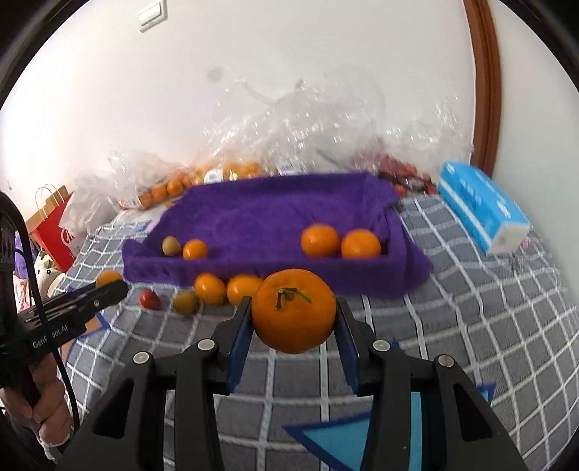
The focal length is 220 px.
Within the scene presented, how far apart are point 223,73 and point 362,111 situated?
1.086 ft

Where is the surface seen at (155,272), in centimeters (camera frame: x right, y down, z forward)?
(-17.2, 3.2, 23.8)

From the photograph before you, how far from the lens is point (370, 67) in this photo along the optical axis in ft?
1.117

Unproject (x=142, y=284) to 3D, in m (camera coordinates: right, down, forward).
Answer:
(-0.207, 0.051, 0.251)

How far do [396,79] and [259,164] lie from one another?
363 mm

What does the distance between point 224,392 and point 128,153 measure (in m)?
0.478

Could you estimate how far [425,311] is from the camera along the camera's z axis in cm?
17.4

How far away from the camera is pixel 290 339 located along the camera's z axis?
9.4 cm

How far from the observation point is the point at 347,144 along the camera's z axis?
1.071 feet

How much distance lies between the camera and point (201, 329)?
197 millimetres

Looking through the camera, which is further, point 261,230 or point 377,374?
point 261,230

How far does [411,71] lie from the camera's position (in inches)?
12.86

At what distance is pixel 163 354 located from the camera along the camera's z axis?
17.3 centimetres

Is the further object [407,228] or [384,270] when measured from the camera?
[407,228]

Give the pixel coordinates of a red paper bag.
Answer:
(51,225)

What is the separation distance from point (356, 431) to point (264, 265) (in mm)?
164

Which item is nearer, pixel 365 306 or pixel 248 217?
pixel 365 306

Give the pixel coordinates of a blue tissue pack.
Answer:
(485, 214)

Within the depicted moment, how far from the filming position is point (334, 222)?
0.296 metres

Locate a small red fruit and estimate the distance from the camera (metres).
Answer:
(149, 299), 0.211 metres

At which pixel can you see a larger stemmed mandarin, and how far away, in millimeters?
[293,310], 95 millimeters
